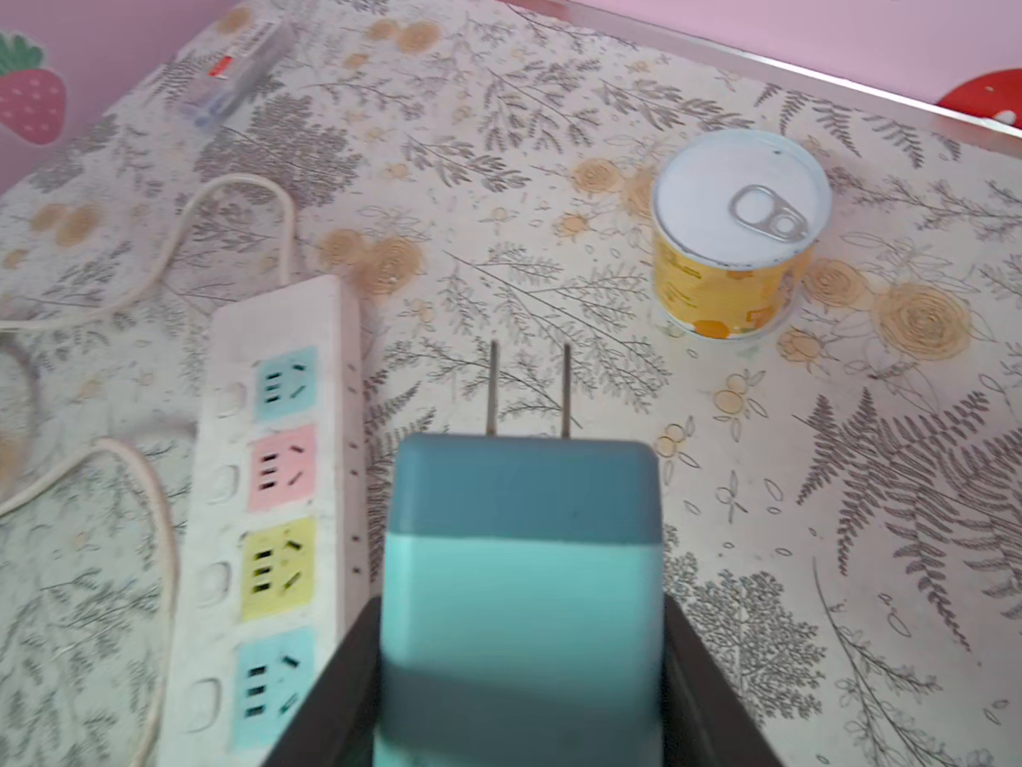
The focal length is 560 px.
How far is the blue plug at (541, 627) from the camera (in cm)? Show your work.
Actual size: about 3.9 cm
Endpoints: (380, 627), (662, 628)
Size in pixels = sqrt((662 - 380)^2 + (628 - 627)^2) = 282 px
Distance = focal length * actual size / size in pixels = 560 * 3.9 / 282 = 7.7 cm
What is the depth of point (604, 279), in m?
0.312
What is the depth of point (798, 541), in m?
0.231
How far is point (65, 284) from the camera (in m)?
0.407
